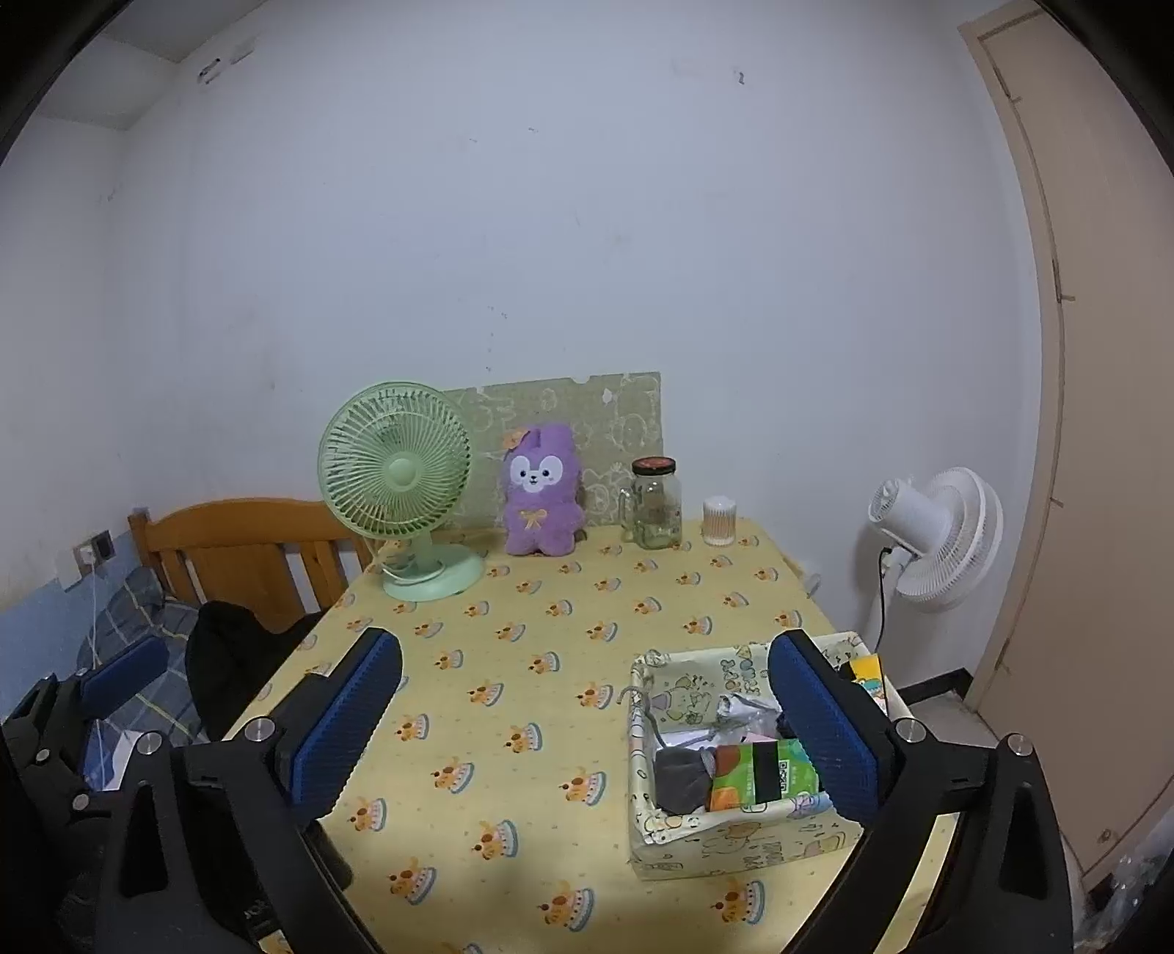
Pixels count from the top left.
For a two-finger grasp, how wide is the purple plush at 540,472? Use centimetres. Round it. About 12 centimetres across.
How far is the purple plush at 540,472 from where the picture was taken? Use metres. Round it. The purple plush at 540,472 sits about 0.75 metres away.
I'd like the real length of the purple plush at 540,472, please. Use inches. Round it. 9 inches end to end.
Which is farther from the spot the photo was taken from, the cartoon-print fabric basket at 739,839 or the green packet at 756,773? The green packet is further away.
